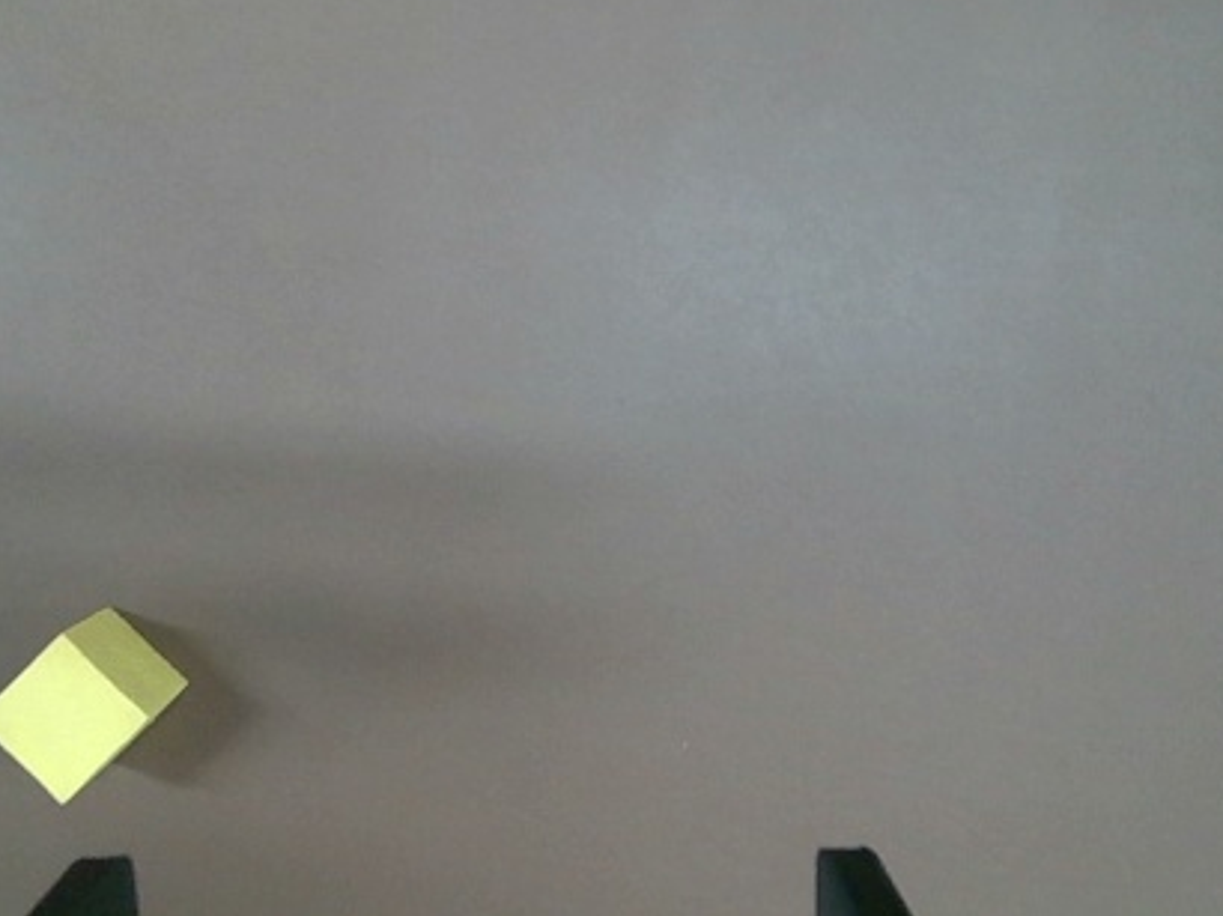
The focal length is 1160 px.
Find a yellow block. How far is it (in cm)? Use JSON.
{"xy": [93, 687], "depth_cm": 55.2}
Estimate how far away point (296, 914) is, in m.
0.622
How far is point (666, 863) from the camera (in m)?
0.611
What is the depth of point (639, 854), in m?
0.611
